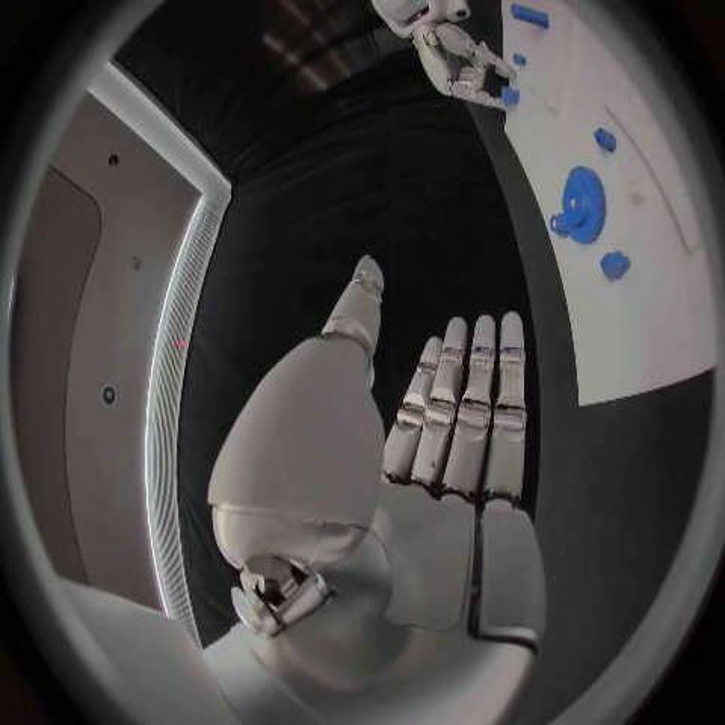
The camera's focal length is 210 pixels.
<question>depth from camera for the spot at [225, 396]</question>
<answer>approx. 33.4 inches</answer>
<question>Need to know if the spot at [391, 165] is further from the camera than the spot at [475, 224]. (yes/no)</question>
<answer>yes</answer>
<question>I'm wondering how far the spot at [186, 444] is from the spot at [299, 171].</question>
<answer>approx. 57.5 inches</answer>
<question>What's the camera depth reading for the spot at [189, 354]?</question>
<answer>approx. 39.5 inches</answer>
